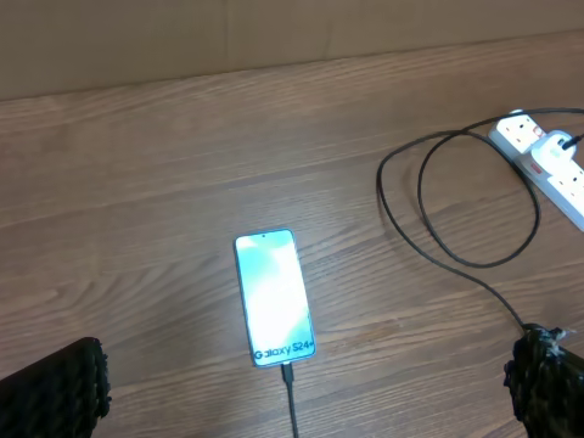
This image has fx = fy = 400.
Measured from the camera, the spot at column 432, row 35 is 60.5cm away.
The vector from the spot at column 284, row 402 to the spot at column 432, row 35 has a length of 56.4cm.
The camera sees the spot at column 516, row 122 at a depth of 57.7cm.
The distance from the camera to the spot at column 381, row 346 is 49.0cm.
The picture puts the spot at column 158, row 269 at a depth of 47.9cm.
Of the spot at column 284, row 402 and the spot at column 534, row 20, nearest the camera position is the spot at column 284, row 402.
